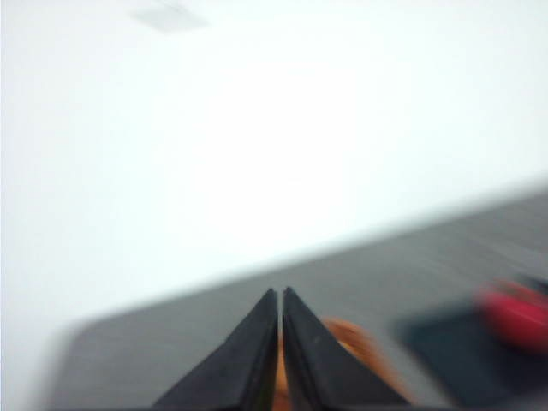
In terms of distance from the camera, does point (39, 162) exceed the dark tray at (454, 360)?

yes

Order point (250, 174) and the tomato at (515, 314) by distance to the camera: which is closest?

From the camera's viewpoint, the closer of point (250, 174) and the tomato at (515, 314) is the tomato at (515, 314).

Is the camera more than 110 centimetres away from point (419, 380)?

no

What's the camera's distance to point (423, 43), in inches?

In camera coordinates, point (423, 43) has a depth of 31.9 inches.

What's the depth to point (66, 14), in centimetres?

Point (66, 14) appears at a camera distance of 65.3 centimetres.

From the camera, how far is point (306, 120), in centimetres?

The distance from the camera to point (306, 120) is 77.9 centimetres.

